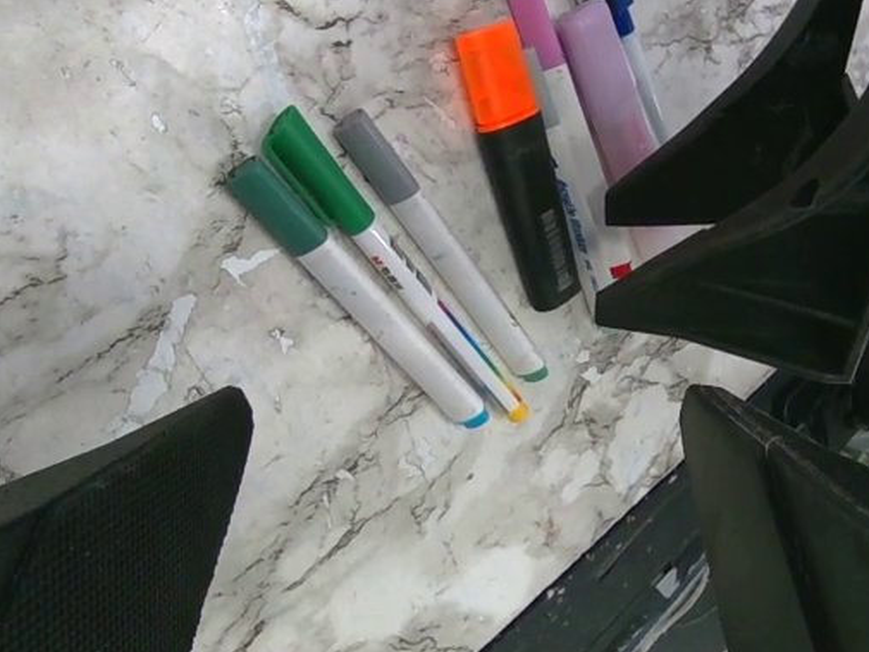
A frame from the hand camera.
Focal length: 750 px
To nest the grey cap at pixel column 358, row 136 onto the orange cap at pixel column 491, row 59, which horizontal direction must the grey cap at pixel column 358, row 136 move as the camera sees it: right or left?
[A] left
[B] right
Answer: [B]
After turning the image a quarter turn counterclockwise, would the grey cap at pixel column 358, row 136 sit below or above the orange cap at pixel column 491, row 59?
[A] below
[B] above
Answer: [A]
